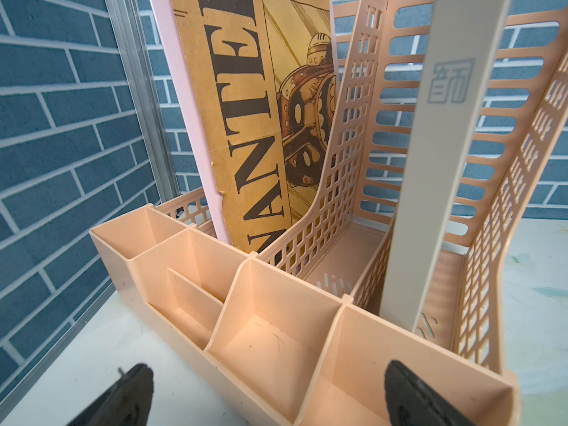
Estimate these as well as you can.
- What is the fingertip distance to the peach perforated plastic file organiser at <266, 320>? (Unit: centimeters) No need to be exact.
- Approx. 12 cm
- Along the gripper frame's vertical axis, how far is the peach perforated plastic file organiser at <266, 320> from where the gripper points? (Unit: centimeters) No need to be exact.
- Down 8 cm
